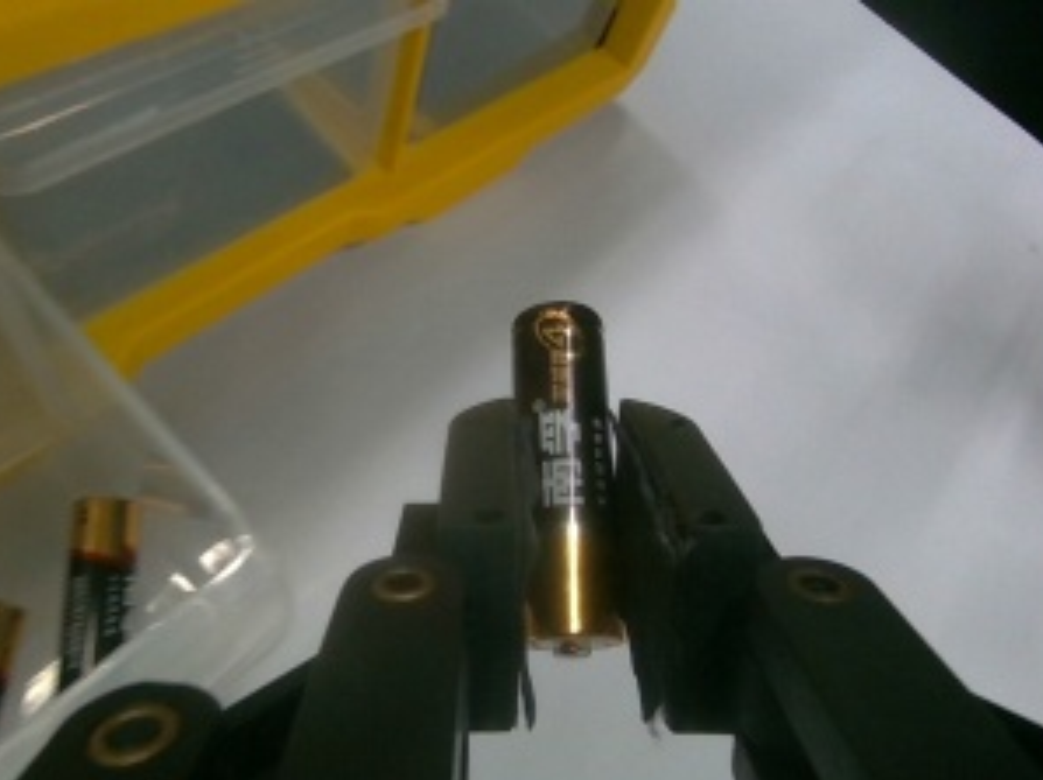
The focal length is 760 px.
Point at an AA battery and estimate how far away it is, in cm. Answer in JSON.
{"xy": [103, 515], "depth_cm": 16.3}
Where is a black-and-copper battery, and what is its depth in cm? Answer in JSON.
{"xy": [572, 620], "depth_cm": 8.5}
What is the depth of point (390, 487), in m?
0.227
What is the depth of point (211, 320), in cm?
22.1
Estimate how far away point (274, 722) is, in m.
0.066
